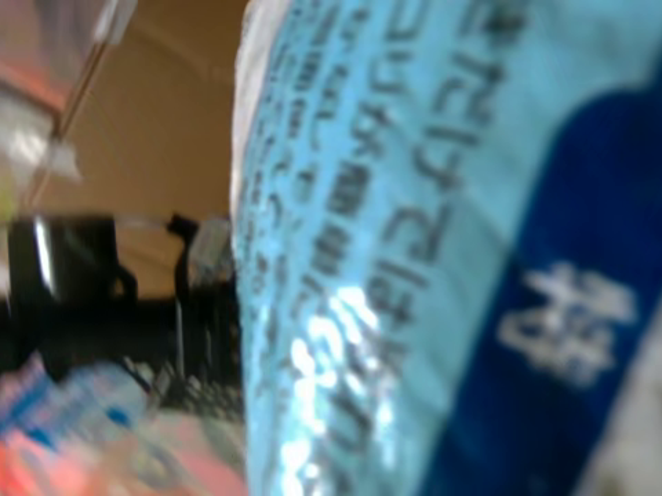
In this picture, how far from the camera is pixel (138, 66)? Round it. About 84 cm.
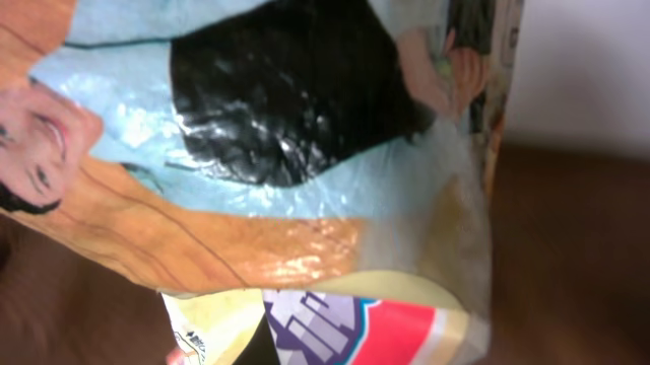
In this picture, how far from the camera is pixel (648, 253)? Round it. About 24 cm.
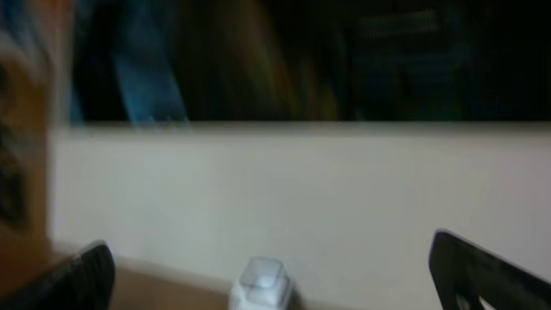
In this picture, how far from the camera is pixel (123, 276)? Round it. About 80 cm.
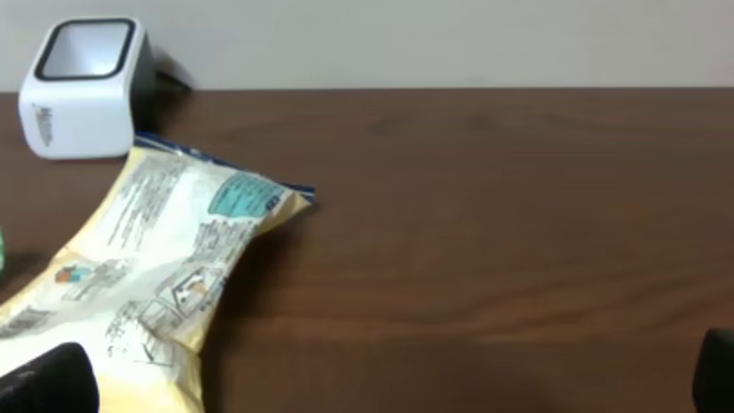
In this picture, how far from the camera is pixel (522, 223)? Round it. About 41 cm.
